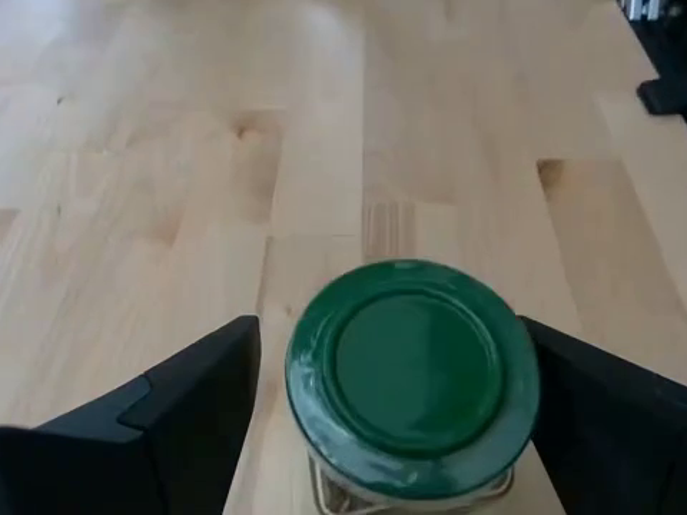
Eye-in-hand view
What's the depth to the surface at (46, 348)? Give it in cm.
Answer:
About 20.0 centimetres.
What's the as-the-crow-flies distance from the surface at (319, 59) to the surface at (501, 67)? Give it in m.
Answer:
About 0.121 metres.
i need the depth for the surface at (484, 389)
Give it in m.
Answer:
About 0.079 metres.
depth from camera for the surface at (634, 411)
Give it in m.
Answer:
About 0.065 metres.
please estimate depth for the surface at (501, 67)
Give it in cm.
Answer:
About 30.4 centimetres.
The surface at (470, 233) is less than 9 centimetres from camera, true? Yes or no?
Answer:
No.
